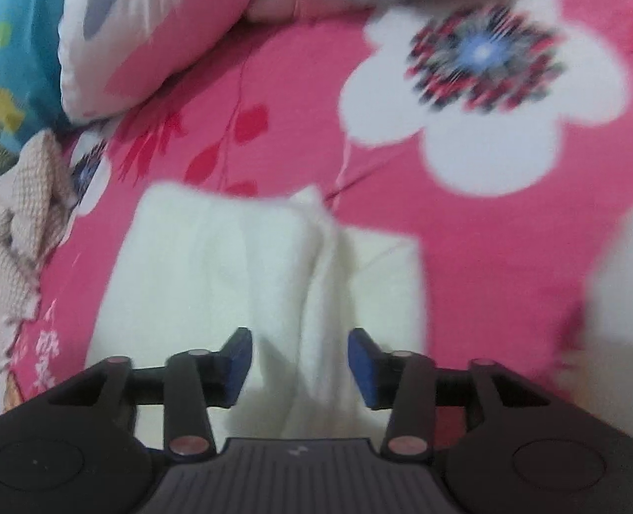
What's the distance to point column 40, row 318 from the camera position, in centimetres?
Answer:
44.6 cm
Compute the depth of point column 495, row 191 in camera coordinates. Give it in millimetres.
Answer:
201 mm
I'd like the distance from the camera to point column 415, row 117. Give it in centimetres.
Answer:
24.7 cm
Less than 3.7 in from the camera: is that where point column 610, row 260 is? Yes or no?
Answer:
no
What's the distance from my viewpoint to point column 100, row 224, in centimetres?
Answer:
43.2 cm
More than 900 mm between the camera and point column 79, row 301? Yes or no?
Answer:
no
